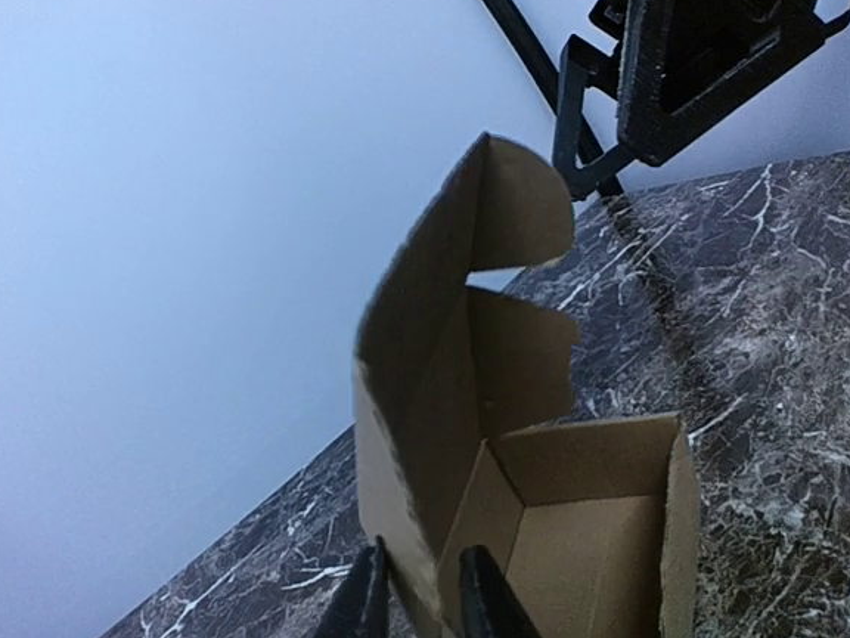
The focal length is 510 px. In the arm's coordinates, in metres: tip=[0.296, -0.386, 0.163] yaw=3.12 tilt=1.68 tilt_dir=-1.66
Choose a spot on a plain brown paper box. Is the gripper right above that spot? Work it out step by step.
Plain brown paper box: at (585, 510)
Spot straight below the gripper: (428, 567)
Offset right in the image ≈ 0.017 m
Offset up in the image ≈ 0.122 m
Image right, in the arm's axes = (cos(yaw), sin(yaw)) = (cos(3.12), sin(3.12)) = (-1.000, 0.022)
Image up, in the arm's axes = (-sin(yaw), cos(yaw)) = (-0.022, -1.000)
Move = offset right × image right + offset up × image up = 0.017 × (-1.000, 0.022) + 0.122 × (-0.022, -1.000) = (-0.020, -0.122) m
Target = tip + move = (0.296, -0.386) + (-0.020, -0.122) = (0.276, -0.508) m
Length of the move = √((-0.020)² + (-0.122)²) = 0.124 m
Lined up (within 0.02 m)? 0.124 ≥ 0.02, so no
